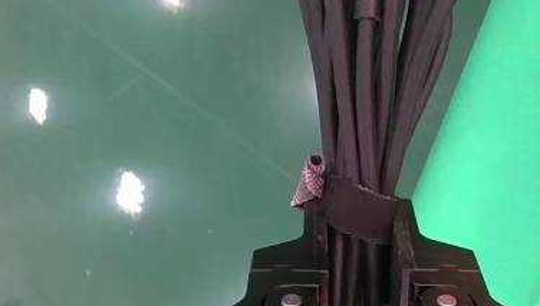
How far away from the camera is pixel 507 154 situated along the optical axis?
0.41 meters

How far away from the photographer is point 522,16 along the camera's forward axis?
389mm

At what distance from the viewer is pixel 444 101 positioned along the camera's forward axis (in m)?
0.43

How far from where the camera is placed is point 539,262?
1.315 feet
